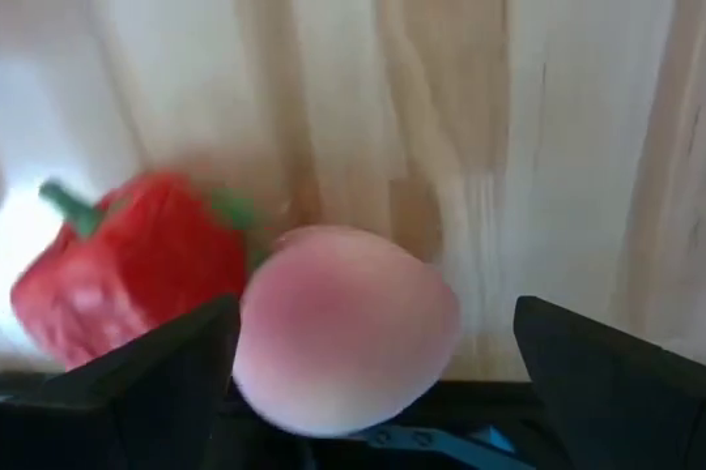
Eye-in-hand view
**How far are the gripper fingertips from the red pepper at (128, 266) (centimetres)? Tell me briefly.**
The gap between the jaw tips and the red pepper at (128, 266) is about 11.5cm.

